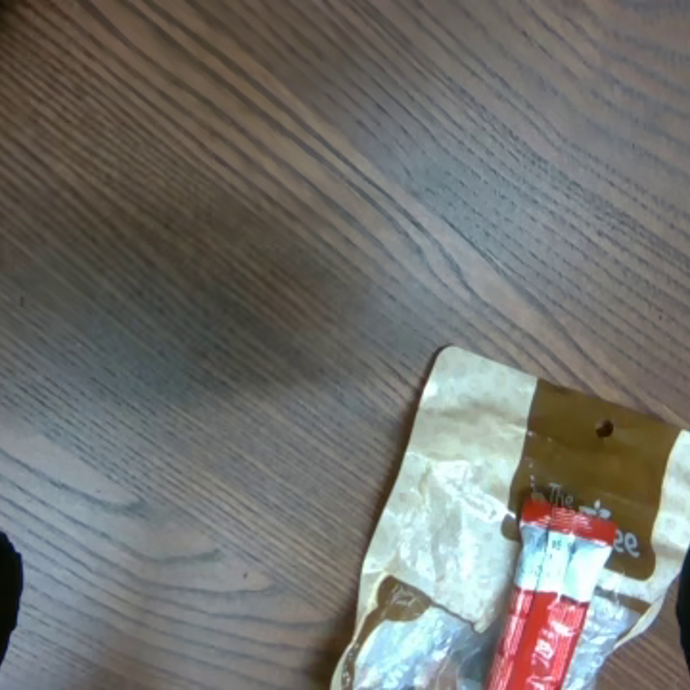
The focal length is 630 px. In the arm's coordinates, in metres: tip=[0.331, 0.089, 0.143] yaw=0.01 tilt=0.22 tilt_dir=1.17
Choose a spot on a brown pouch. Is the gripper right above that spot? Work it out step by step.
Brown pouch: at (514, 437)
Where the gripper would land: (302, 337)
Offset right in the image ≈ 0.085 m
Offset up in the image ≈ -0.040 m
Image right, in the arm's axes = (cos(yaw), sin(yaw)) = (cos(0.01), sin(0.01)) = (1.000, 0.010)
Image up, in the arm's axes = (-sin(yaw), cos(yaw)) = (-0.010, 1.000)
Move = offset right · image right + offset up · image up = 0.085 · (1.000, 0.010) + (-0.040) · (-0.010, 1.000) = (0.085, -0.039) m
New position = tip + move = (0.331, 0.089) + (0.085, -0.039) = (0.416, 0.050) m
Length of the move = √(0.085² + (-0.039)²) = 0.094 m
Lined up (within 0.02 m)? 0.094 ≥ 0.02, so no
